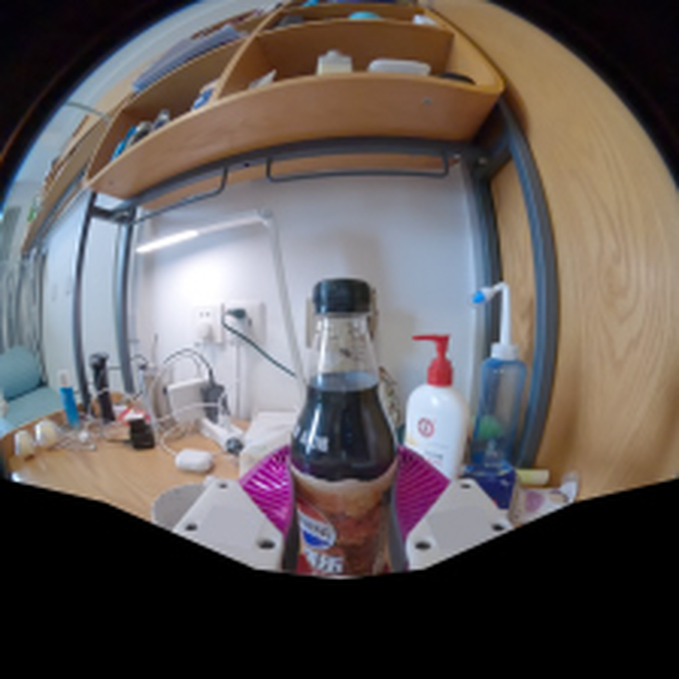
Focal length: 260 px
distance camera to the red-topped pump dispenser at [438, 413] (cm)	24.8
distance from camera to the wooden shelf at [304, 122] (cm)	29.8
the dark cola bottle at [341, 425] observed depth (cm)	10.1
